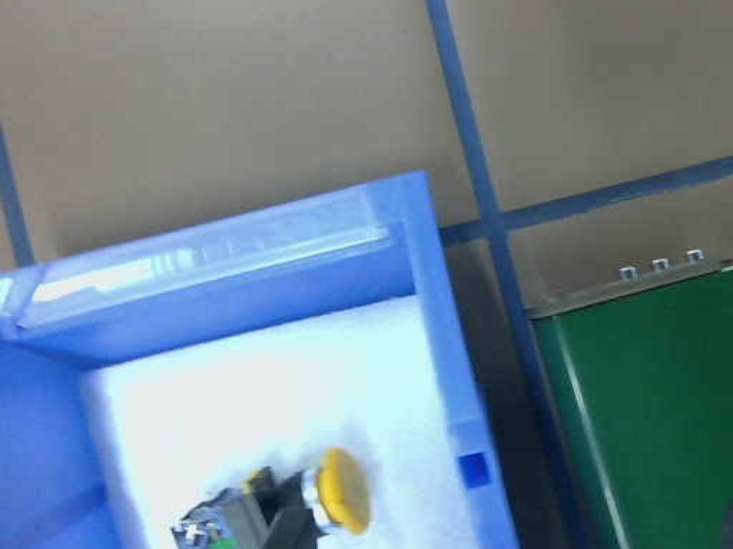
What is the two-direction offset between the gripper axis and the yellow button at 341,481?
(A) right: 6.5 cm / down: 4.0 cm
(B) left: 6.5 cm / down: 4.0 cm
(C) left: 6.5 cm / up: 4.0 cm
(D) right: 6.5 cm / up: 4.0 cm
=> (B)
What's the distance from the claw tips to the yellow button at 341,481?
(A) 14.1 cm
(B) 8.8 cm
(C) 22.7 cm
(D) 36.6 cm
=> (A)
